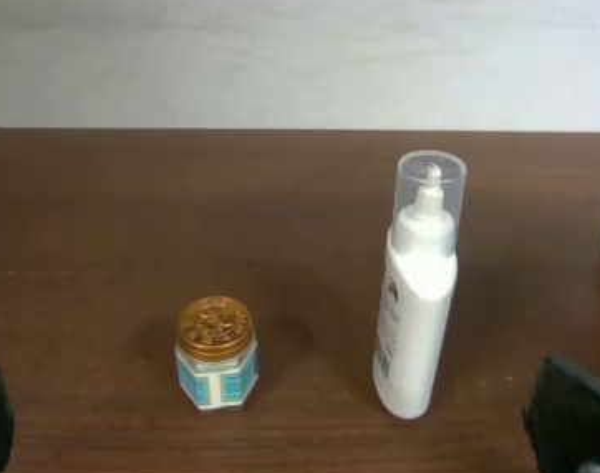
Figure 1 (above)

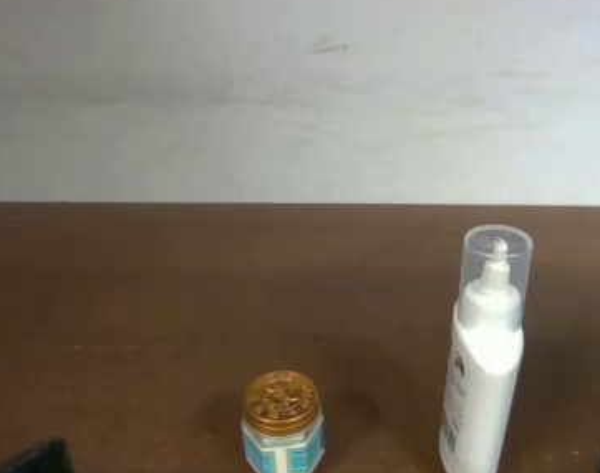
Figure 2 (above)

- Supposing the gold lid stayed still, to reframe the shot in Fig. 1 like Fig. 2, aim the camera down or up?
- up
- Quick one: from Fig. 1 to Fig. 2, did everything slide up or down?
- down
